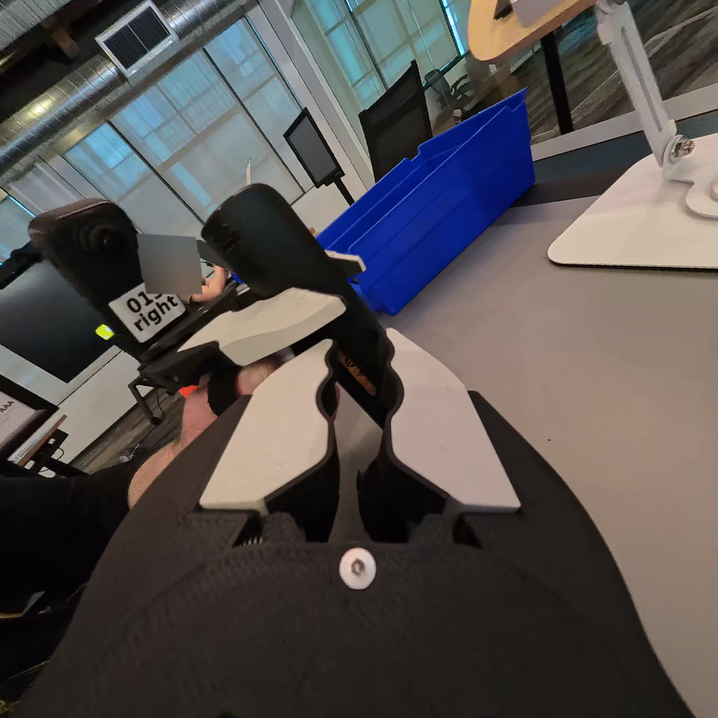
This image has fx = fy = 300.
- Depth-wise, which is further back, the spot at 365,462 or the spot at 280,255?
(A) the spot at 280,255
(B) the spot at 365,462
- B
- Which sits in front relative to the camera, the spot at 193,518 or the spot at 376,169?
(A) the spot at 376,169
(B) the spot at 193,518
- B
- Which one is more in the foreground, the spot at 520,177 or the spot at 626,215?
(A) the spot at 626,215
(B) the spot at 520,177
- A
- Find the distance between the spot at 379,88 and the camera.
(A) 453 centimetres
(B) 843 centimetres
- A
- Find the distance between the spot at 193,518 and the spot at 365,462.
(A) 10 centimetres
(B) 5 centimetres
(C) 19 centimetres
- C
